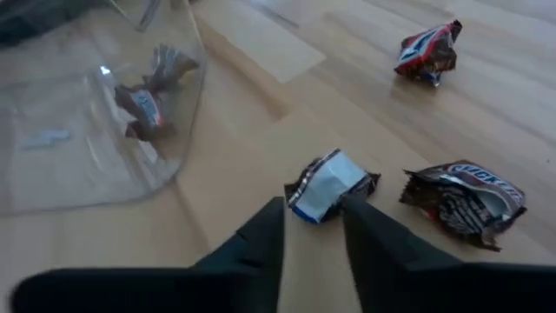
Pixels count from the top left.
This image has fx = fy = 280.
Query: lateral offset of the brown packet at pixel <472, 201> from the end effector's fingertips.
(a) left by 6.0 centimetres
(b) right by 6.0 centimetres
Result: b
Query: The brown packet at pixel <472, 201> — depth?
(a) 10.3 centimetres
(b) 30.3 centimetres
(c) 14.8 centimetres
(d) 21.2 centimetres
Result: a
Query: how much up/down does the arm need to go, in the gripper's own frame, to face the brown packet at pixel <472, 201> straight on
Result: up by 0.5 centimetres
